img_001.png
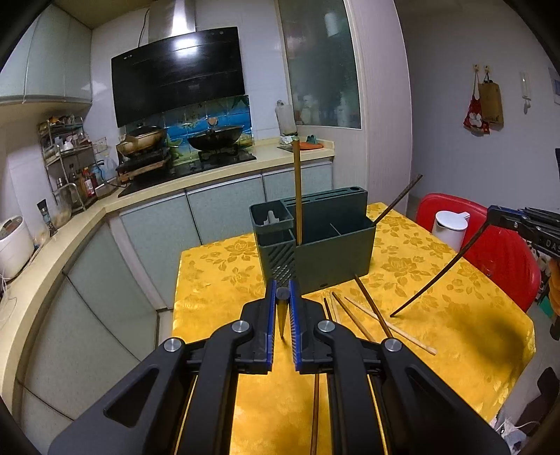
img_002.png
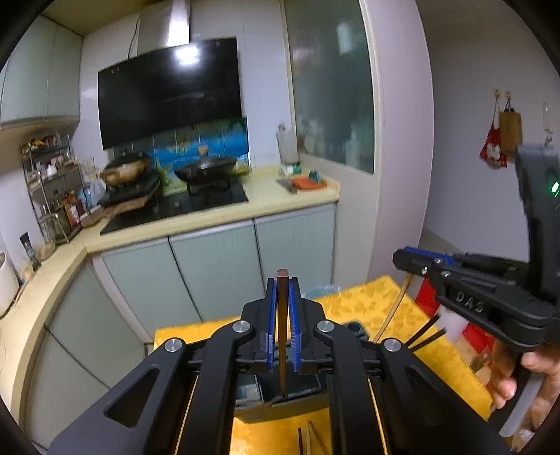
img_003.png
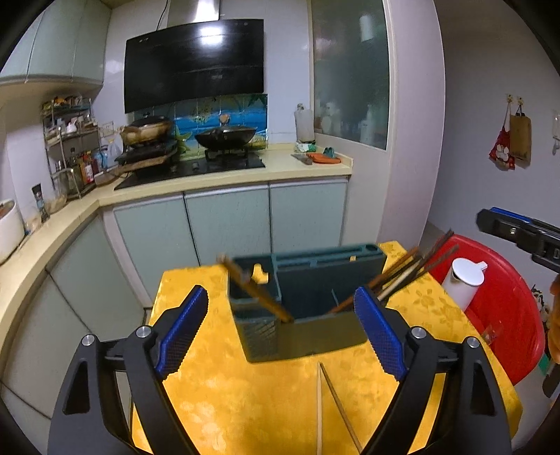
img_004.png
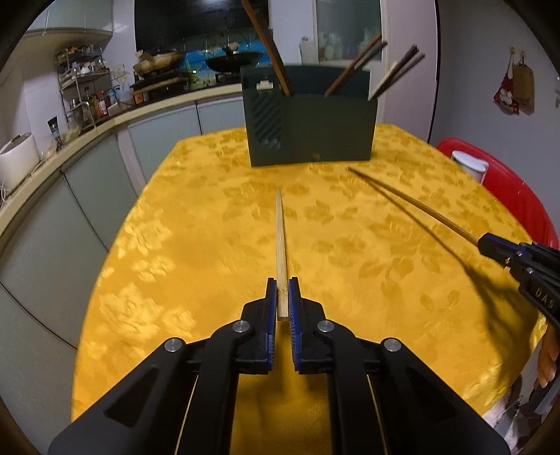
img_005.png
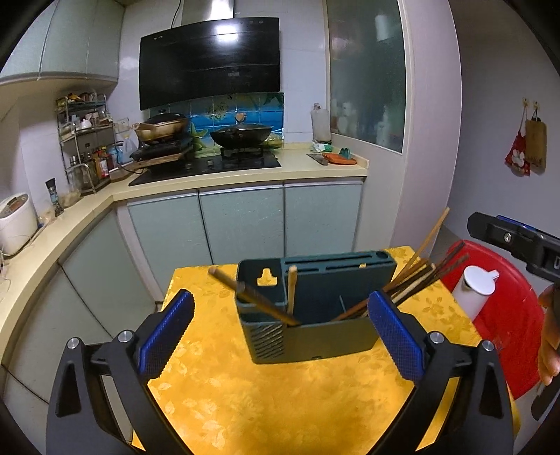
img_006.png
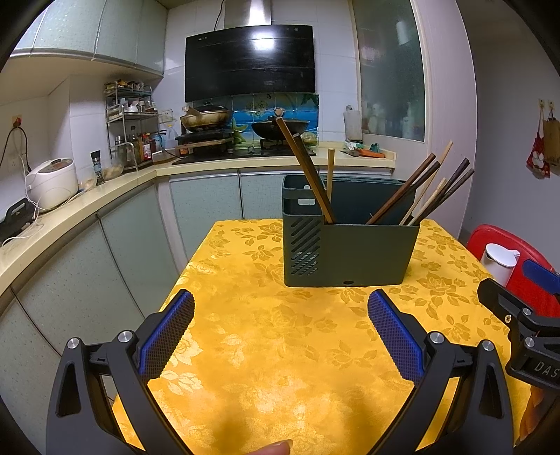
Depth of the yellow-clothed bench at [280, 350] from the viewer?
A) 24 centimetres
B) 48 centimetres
A
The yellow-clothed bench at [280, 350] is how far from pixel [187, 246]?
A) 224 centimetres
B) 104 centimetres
B
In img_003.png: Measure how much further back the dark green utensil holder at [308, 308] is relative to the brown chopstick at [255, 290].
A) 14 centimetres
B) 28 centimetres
A
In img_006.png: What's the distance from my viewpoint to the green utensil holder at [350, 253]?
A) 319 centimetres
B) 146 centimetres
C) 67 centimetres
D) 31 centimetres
D
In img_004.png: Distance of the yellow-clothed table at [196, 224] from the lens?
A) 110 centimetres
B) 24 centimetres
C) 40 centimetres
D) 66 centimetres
B
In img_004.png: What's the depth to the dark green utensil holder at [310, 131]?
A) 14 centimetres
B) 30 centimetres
B
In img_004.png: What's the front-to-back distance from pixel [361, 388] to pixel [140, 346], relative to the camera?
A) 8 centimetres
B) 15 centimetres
A
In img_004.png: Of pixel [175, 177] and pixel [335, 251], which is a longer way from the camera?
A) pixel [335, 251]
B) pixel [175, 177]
B
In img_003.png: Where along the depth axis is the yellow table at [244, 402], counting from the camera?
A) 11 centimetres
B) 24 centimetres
B
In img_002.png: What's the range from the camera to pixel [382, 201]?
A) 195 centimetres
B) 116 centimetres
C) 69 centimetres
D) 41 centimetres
C
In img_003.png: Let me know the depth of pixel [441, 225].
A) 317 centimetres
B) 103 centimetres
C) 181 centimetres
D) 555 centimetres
C
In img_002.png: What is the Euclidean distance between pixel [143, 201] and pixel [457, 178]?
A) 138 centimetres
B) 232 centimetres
B
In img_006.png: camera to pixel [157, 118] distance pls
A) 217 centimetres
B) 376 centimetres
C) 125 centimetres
C
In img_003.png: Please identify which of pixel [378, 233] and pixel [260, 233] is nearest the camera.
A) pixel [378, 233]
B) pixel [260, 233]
A
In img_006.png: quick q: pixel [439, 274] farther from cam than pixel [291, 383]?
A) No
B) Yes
B
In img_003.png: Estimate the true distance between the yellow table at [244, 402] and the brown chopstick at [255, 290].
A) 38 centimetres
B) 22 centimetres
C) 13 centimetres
B
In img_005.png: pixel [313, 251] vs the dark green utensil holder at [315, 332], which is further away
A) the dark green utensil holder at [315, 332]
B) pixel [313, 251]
B
